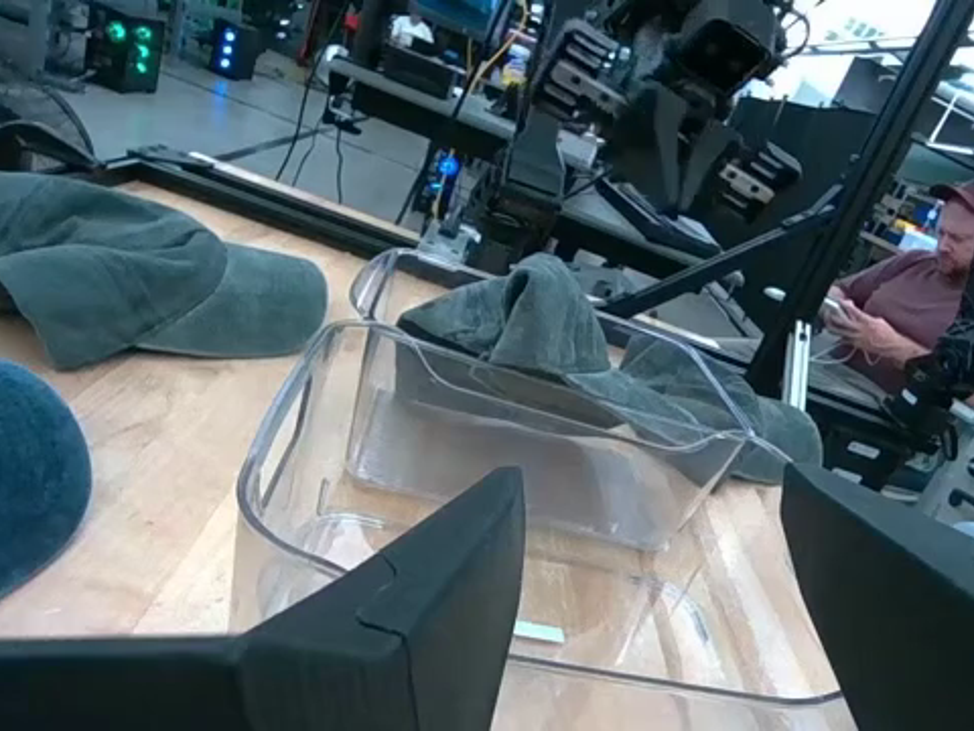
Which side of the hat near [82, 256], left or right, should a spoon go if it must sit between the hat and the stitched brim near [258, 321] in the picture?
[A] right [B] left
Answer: A
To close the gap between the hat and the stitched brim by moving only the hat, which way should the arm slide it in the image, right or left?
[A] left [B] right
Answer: B
